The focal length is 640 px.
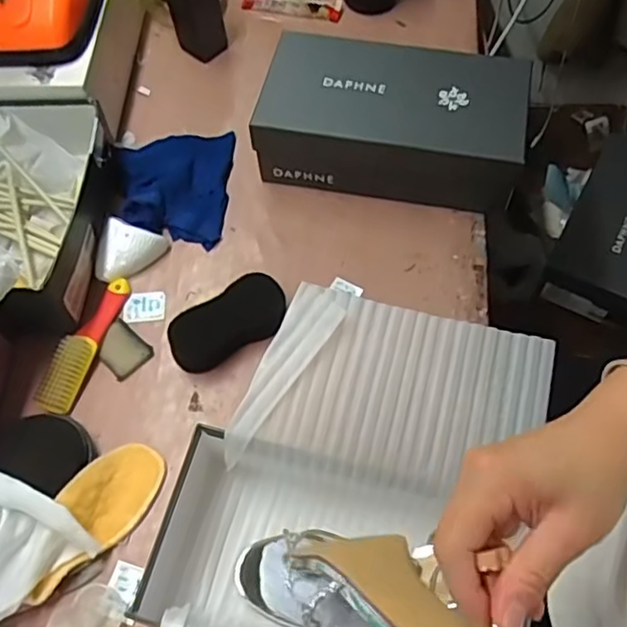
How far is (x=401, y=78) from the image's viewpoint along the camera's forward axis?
721 mm

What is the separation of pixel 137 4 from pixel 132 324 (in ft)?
1.58

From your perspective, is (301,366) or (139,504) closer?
(301,366)

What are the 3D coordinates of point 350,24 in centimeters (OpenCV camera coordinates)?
(5.4, -41.3, 92.0)

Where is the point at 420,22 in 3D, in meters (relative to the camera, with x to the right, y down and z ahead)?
(0.156, -0.421, 0.928)

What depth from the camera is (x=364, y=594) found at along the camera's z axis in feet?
1.13

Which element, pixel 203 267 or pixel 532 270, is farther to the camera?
pixel 532 270

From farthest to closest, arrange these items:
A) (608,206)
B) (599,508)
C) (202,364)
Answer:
(608,206)
(202,364)
(599,508)

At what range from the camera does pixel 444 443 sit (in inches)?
20.69

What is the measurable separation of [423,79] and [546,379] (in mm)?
376

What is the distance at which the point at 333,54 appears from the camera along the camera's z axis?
2.416 ft

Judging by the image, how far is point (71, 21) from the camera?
739 mm

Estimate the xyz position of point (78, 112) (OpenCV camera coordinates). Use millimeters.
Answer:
(-266, -228, 739)

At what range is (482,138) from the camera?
2.227 ft

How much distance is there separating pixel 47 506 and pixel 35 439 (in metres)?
0.12

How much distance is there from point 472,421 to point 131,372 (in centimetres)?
35.8

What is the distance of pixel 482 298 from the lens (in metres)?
0.70

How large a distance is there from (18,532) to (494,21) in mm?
976

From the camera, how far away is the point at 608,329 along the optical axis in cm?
96.6

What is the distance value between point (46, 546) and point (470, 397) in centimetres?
39.1

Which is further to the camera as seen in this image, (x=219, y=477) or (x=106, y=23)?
(x=106, y=23)

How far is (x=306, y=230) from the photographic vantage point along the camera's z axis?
0.76 meters

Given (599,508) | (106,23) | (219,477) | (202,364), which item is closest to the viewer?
(599,508)
